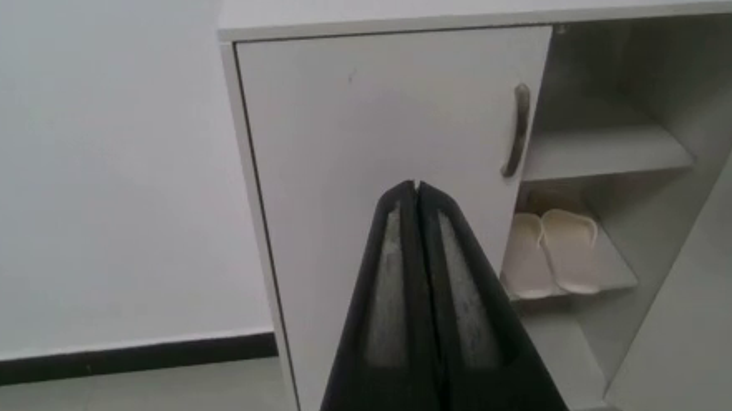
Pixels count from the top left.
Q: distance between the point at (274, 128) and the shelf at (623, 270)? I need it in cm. 48.4 cm
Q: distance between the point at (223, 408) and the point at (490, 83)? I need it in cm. 67.5 cm
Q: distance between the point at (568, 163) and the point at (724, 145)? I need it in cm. 13.3 cm
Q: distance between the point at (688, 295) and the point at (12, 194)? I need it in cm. 75.6 cm
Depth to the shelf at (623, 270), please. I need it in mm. 646 mm
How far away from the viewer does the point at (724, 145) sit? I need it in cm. 48.0 cm
